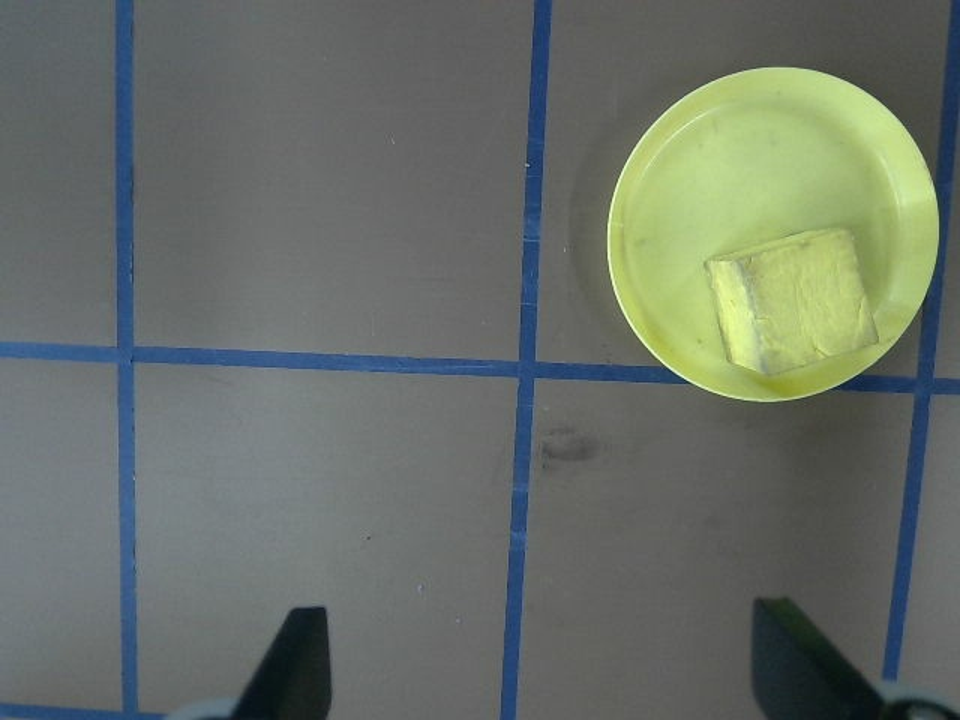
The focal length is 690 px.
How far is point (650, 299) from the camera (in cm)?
40.7
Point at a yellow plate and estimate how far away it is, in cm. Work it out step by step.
Location: (771, 153)
Opposite edges: (773, 68), (773, 399)
Size in the image = 399 - 68 = 331 px
Real size: about 18.4 cm
Distance = focal length * real size / size in the image = 690 * 18.4 / 331 = 38.4 cm
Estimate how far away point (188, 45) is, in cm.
40.0
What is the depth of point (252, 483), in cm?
42.7
